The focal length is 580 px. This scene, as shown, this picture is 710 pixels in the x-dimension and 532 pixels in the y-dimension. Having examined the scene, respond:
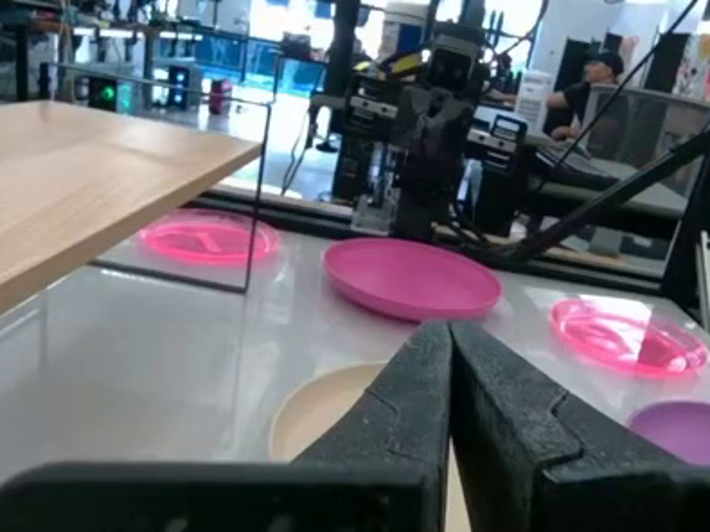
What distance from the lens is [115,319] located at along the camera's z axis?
0.52 meters

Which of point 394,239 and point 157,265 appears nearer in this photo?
point 157,265

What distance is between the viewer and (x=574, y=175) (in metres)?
1.16

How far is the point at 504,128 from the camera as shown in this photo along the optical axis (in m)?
0.61

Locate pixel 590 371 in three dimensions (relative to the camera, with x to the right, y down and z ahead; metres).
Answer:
(0.230, 0.103, 0.556)

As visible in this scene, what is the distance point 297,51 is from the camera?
403.2 cm

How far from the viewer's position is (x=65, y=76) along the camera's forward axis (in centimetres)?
413.1

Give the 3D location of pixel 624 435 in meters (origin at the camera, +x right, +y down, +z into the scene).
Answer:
(0.029, 0.018, 0.061)

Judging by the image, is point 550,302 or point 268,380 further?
point 550,302

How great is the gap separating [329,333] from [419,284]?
16.8cm

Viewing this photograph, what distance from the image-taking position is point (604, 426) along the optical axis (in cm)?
6.4

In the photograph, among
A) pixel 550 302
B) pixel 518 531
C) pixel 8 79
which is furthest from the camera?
pixel 8 79

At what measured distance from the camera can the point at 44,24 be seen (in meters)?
4.00

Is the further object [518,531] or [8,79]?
[8,79]

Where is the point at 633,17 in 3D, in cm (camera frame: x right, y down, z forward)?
(217.2, -194.2, 431.8)

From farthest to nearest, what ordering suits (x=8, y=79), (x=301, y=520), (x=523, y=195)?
(x=8, y=79) → (x=523, y=195) → (x=301, y=520)

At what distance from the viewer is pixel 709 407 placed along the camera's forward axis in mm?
449

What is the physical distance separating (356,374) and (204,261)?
0.28m

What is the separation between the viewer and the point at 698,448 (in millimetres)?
434

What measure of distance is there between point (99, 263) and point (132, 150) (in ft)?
0.70

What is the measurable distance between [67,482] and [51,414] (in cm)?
40.6

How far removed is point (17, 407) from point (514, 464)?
0.41 metres

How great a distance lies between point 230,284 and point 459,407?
21.55 inches
